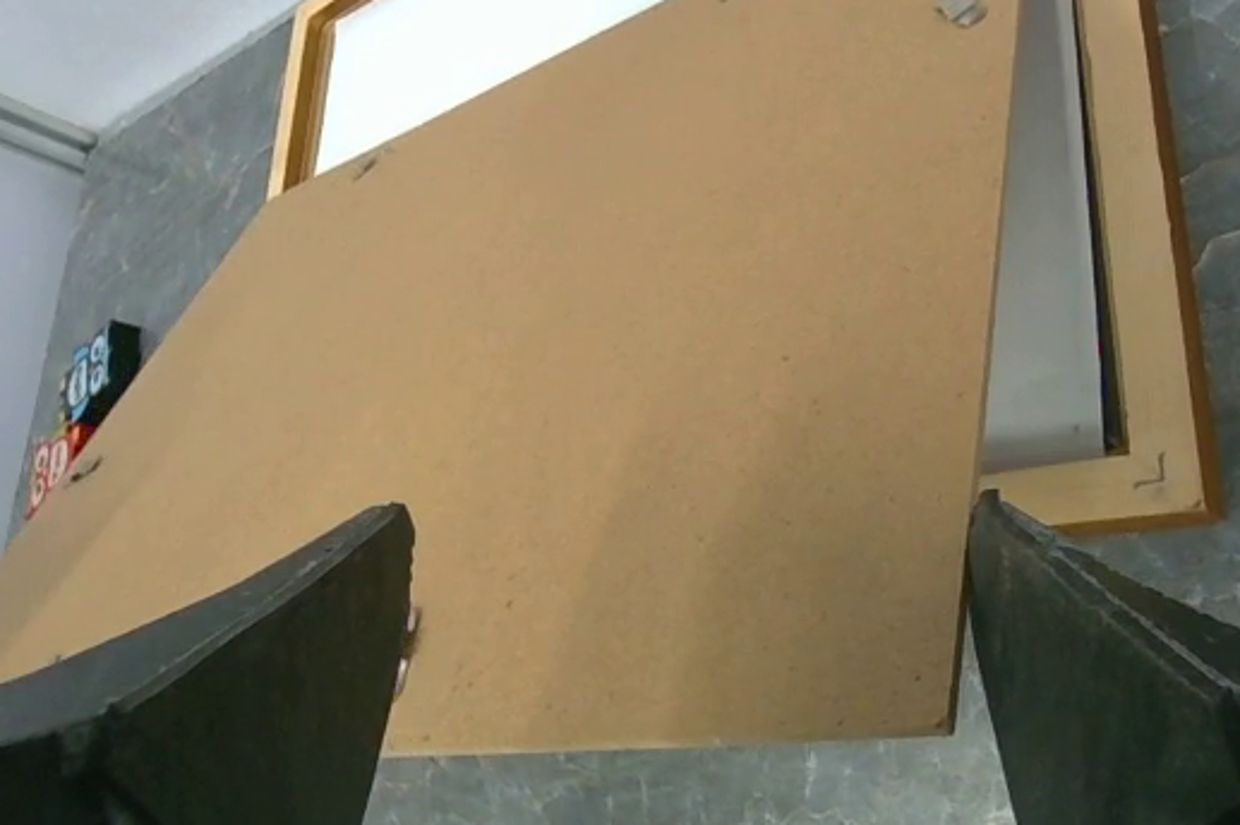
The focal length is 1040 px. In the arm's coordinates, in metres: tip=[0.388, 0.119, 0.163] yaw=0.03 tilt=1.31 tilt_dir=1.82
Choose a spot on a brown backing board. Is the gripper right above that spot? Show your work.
Brown backing board: at (598, 327)
Spot straight below the gripper: (803, 561)
Gap right in the image ≈ -0.073 m
Gap up in the image ≈ 0.071 m
Image right, in the arm's axes = (cos(yaw), sin(yaw)) = (cos(0.03), sin(0.03)) = (1.000, 0.030)
Image up, in the arm's axes = (-sin(yaw), cos(yaw)) = (-0.030, 1.000)
Move = gap right × image right + gap up × image up = -0.073 × (1.000, 0.030) + 0.071 × (-0.030, 1.000) = (-0.075, 0.069) m
Goal = tip + move = (0.388, 0.119) + (-0.075, 0.069) = (0.313, 0.188) m
Distance to move = √((-0.075)² + 0.069²) = 0.102 m
Lined up (within 0.02 m)? 0.102 ≥ 0.02, so no
